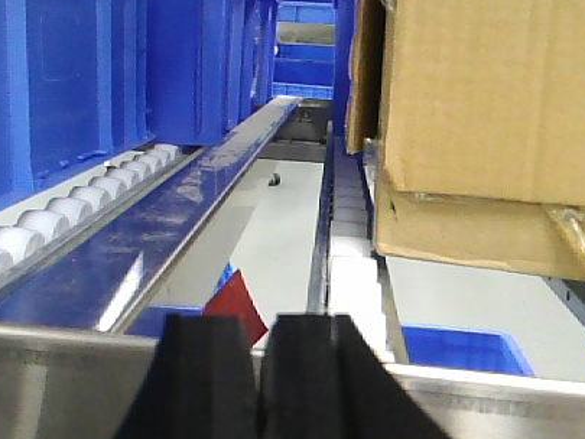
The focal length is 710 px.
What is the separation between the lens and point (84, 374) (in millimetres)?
183

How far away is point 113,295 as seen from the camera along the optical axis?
24.2cm

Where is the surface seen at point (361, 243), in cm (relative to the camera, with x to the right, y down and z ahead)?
(3.7, 1.3, 37.7)

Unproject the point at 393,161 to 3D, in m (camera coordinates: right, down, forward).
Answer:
(0.047, -0.027, 0.329)

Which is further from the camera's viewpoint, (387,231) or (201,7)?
(201,7)

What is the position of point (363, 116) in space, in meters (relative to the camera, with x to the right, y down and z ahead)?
(0.036, -0.053, 0.361)

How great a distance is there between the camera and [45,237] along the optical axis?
37.0cm

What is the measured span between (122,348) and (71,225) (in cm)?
23.7

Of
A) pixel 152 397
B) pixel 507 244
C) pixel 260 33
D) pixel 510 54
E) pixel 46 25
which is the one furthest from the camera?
pixel 260 33

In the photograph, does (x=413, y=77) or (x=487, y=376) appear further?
(x=413, y=77)

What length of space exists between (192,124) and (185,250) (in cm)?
39.2

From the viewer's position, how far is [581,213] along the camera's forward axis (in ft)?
1.07

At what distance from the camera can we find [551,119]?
1.034ft

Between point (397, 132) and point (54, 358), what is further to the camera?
point (397, 132)

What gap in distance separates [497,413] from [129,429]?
122mm

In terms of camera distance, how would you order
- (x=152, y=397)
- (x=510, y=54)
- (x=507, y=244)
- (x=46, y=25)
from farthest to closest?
(x=46, y=25), (x=507, y=244), (x=510, y=54), (x=152, y=397)

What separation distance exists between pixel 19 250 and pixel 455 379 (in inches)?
9.18

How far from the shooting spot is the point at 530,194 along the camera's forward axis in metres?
0.32

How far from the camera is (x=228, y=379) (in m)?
0.09

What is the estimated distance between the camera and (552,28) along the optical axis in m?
0.31

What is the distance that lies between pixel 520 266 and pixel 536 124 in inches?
2.68

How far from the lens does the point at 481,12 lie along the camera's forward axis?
310 mm

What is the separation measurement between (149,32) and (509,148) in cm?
41.7
